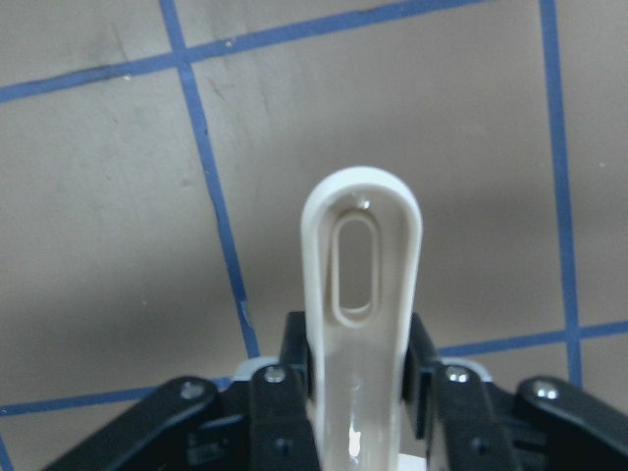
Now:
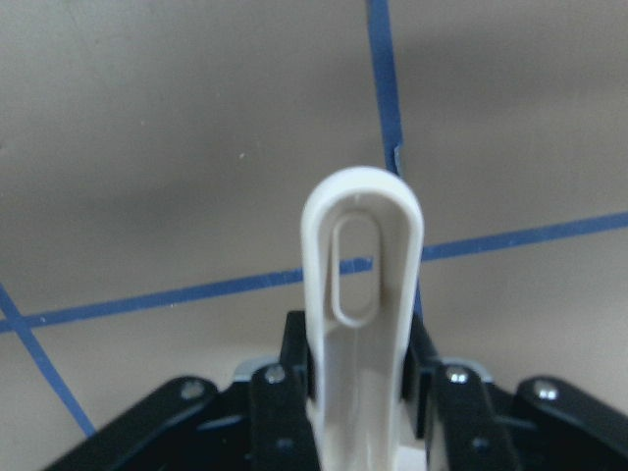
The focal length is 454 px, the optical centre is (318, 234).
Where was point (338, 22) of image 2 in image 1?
[205, 236]
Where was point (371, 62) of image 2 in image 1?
[227, 259]
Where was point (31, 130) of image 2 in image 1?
[12, 292]
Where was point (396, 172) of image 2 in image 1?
[249, 330]
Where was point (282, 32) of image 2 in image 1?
[171, 241]
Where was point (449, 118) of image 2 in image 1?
[280, 296]
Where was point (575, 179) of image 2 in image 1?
hidden
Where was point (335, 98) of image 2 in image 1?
[205, 281]
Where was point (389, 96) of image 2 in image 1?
[239, 281]
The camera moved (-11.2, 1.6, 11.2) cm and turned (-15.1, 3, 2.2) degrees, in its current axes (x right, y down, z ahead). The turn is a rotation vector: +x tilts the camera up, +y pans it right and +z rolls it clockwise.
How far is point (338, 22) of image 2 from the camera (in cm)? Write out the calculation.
Match in image 1: (205, 236)
Lens distortion: small
Corrected for the turn = (205, 236) rotated by (15.1, -3, -2.2) degrees = (173, 118)
Disparity in x = 173 − 338 = -165 px
Pixels from centre = 173 − 318 = -145 px
Depth = (focal length × move right − pixels from centre × move ahead) ÷ disparity = (454 × (-11.2) − (-145) × 11.2) ÷ (-165) = (-5084.8 − (-1624)) ÷ (-165) = -3460.8 ÷ (-165) = 21.0 cm
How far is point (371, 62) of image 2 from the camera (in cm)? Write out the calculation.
Match in image 1: (227, 259)
Lens distortion: small
Corrected for the turn = (227, 259) rotated by (15.1, -3, -2.2) degrees = (199, 142)
Disparity in x = 199 − 371 = -172 px
Pixels from centre = 199 − 318 = -119 px
Depth = (focal length × move right − pixels from centre × move ahead) ÷ disparity = (454 × (-11.2) − (-119) × 11.2) ÷ (-172) = (-5084.8 − (-1332.8)) ÷ (-172) = -3752 ÷ (-172) = 21.8 cm
